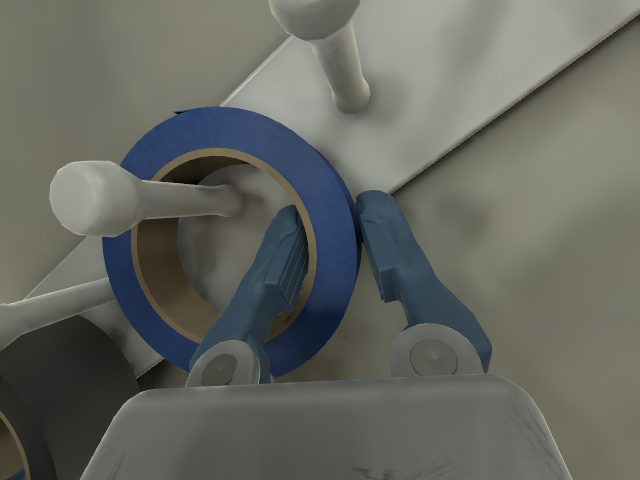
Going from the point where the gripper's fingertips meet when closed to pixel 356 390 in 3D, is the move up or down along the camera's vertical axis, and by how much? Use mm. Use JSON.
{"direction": "down", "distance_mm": 32}

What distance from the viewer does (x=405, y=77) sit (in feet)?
0.44

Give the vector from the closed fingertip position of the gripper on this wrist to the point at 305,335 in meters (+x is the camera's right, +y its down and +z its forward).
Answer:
(-0.012, 0.045, -0.009)

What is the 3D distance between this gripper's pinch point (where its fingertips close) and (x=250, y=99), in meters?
0.08

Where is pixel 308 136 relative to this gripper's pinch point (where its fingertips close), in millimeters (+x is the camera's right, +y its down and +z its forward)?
(-12, -44, 23)

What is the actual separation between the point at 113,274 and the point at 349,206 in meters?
0.11

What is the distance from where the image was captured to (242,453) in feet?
0.14

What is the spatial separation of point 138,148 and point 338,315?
0.10 metres

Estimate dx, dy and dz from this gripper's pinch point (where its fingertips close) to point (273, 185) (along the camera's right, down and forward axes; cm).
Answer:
(-3.1, -2.1, 3.1)

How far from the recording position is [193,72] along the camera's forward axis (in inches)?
6.57

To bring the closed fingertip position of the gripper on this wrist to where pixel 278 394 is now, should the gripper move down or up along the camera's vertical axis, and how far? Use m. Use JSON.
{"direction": "down", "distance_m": 0.034}

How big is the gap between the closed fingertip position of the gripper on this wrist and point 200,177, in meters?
0.07

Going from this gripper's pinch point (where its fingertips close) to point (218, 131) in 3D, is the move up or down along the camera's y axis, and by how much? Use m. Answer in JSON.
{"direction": "up", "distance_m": 0.033}

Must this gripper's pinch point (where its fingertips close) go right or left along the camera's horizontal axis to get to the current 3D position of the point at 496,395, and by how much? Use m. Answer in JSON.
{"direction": "right", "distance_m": 0.018}

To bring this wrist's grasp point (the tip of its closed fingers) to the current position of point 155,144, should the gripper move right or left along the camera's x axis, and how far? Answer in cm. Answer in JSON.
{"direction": "left", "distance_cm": 7.3}

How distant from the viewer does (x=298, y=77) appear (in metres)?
0.14

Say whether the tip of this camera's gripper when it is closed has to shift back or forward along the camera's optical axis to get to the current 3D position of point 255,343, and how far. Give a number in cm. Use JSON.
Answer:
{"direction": "back", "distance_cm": 4.1}

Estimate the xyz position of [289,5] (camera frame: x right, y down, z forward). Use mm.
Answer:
(-7, -50, 63)

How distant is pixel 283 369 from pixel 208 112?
105mm

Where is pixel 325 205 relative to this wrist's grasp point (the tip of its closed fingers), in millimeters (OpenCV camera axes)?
(-4, -4, -17)
